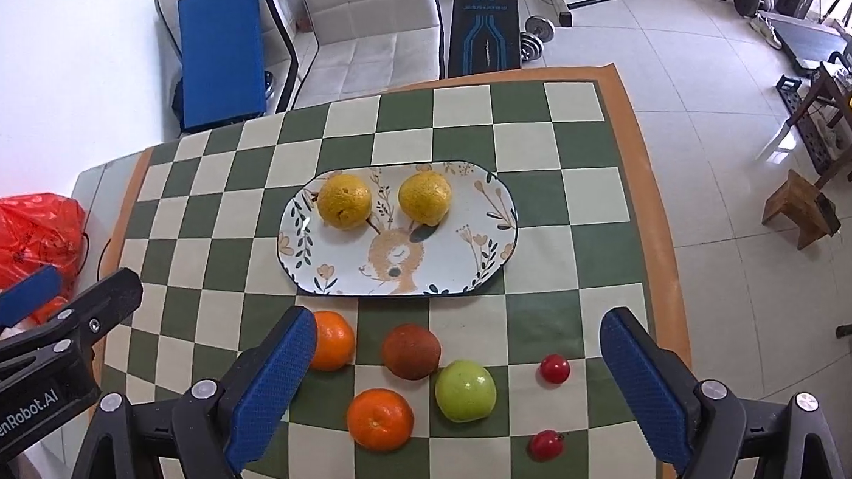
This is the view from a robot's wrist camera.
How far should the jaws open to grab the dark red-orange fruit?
5.7 cm
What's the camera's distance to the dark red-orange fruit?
32.4 cm
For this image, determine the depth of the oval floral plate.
39.8 cm
